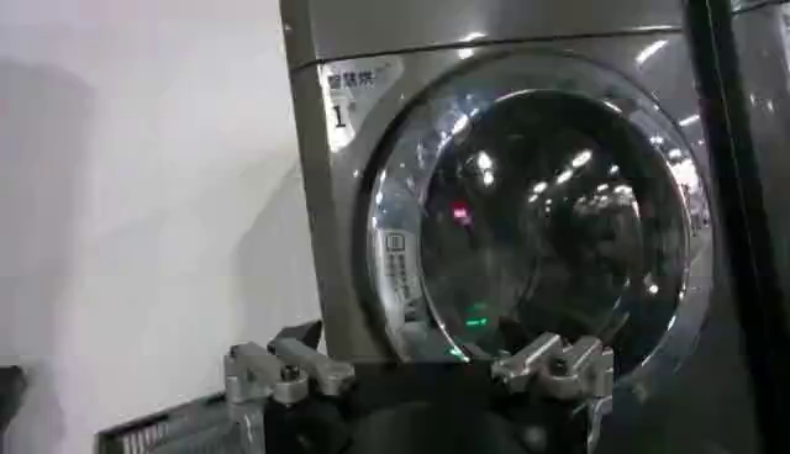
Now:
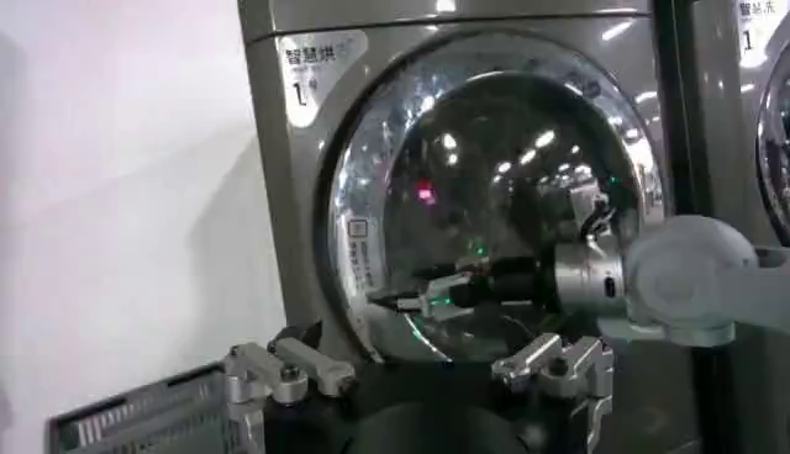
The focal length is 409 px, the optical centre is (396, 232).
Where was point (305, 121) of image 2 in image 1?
[344, 142]
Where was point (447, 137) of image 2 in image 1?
[482, 156]
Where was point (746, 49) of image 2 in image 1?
out of view
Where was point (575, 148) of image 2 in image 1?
[614, 168]
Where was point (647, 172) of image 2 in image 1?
[693, 193]
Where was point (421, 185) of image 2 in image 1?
[456, 204]
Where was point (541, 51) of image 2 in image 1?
[575, 70]
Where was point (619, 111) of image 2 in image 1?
[661, 130]
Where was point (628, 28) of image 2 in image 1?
[665, 46]
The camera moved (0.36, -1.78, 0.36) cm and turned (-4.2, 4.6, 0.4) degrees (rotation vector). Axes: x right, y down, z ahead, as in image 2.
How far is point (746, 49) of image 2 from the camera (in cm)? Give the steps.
Match in image 1: out of view, so can't triangulate
Depth ≈ 69.3 cm
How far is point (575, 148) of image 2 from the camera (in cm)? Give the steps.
Match in image 1: (614, 168)
Lens distortion: small
Without the rotation = (614, 168) rotated by (4.2, -4.6, -0.4) degrees = (576, 139)
Disparity in y = 139 - 148 = -9 px, too small to triangulate
Depth ≈ 65.4 cm
